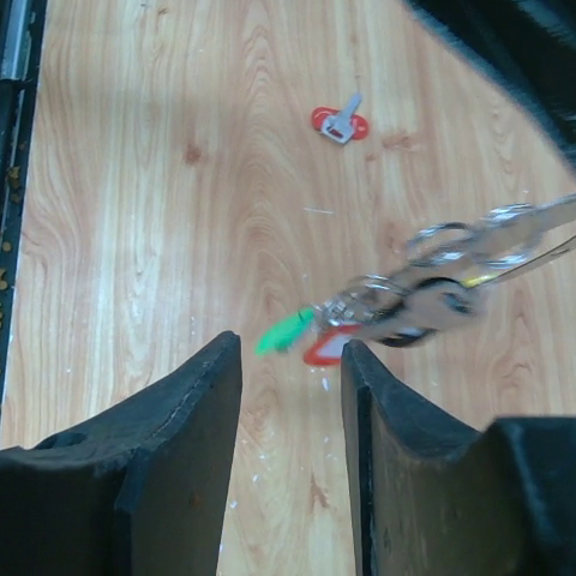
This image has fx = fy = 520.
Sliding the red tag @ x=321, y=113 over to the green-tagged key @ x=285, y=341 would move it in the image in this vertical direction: down.
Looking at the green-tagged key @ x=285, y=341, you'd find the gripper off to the right in this shot.
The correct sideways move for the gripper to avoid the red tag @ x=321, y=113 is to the left.
